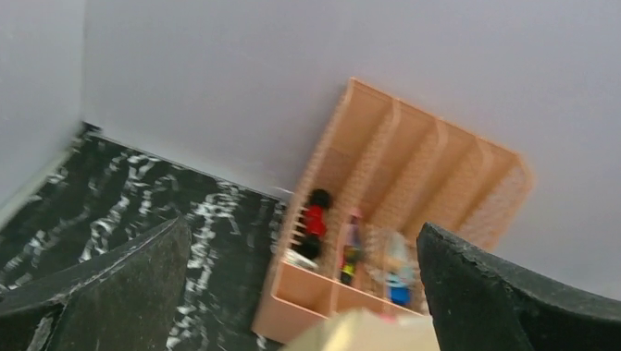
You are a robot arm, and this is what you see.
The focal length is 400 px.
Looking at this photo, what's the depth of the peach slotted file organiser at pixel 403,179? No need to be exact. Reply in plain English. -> About 71 centimetres from the camera.
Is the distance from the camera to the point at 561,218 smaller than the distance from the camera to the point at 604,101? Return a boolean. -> False
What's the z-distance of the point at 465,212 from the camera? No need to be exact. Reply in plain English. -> About 73 centimetres.
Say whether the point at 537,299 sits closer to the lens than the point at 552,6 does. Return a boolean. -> True
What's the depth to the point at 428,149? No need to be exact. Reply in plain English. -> 67 centimetres from the camera.
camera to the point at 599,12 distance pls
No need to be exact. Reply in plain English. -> 57 centimetres or so.
